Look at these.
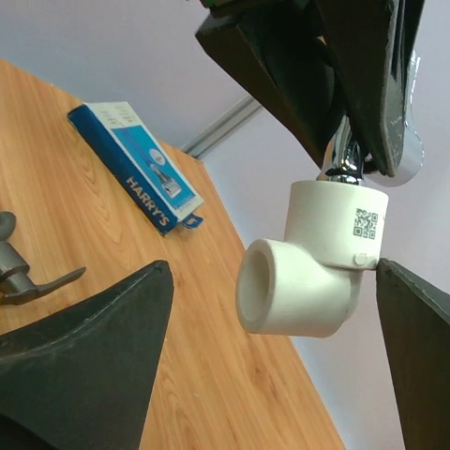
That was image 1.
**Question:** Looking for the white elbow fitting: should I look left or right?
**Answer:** Right.

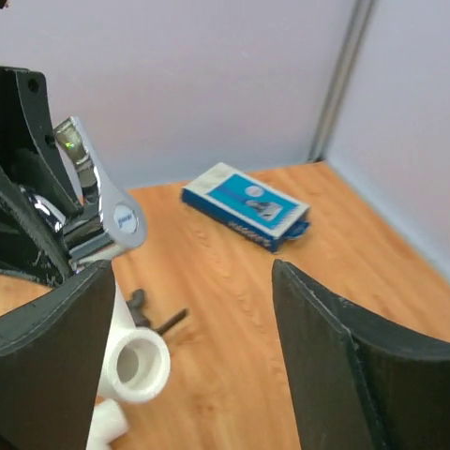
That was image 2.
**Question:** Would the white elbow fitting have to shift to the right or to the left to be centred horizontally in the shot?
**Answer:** Right.

